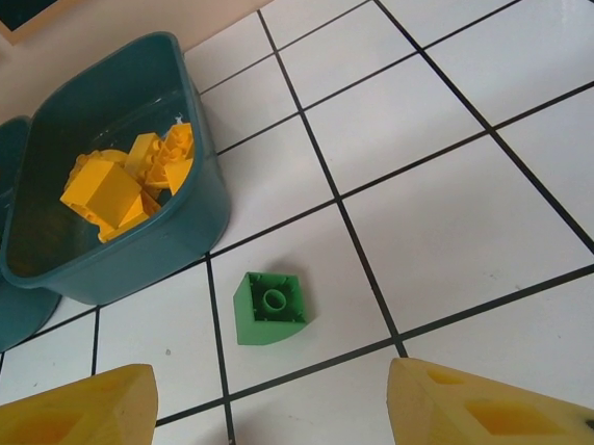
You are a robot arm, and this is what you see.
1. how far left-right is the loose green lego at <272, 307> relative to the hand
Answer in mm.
right 4 millimeters
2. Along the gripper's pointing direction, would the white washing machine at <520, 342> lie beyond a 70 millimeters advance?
not in view
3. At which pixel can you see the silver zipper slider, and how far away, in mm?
no silver zipper slider in view
